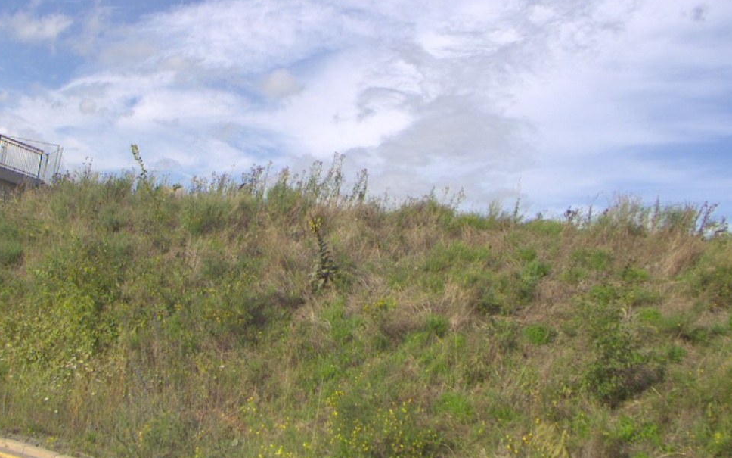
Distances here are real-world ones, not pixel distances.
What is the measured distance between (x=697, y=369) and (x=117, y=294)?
29.3ft

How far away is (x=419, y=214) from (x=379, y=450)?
8.26m

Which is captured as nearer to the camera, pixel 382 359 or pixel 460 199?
pixel 382 359

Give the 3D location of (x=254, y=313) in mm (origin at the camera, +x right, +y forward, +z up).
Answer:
(-1889, 12538, -1354)

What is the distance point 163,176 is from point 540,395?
12.9 m

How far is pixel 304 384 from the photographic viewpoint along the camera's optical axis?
10150 mm

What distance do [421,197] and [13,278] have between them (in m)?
8.85

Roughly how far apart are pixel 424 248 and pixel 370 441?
656cm

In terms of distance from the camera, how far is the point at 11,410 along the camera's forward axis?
27.0ft

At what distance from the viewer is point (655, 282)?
41.8 feet

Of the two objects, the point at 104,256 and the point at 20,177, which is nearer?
the point at 104,256

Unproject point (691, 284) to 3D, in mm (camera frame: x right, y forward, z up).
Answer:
(4721, 12033, -844)

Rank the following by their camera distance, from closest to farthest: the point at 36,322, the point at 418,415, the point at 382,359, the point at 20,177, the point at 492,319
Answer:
the point at 418,415
the point at 382,359
the point at 492,319
the point at 36,322
the point at 20,177

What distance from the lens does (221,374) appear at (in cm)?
1013

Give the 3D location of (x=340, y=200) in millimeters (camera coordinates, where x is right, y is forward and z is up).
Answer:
(-599, 16802, 602)

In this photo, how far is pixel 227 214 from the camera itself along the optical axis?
16445 millimetres

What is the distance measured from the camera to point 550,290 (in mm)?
12014

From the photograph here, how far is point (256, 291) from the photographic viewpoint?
12.6 metres

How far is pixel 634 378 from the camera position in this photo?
10301mm

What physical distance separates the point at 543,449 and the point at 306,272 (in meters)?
6.16

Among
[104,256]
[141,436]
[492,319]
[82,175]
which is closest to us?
[141,436]

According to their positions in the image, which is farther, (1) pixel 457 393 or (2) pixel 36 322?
(2) pixel 36 322

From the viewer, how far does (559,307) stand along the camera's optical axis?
39.5ft
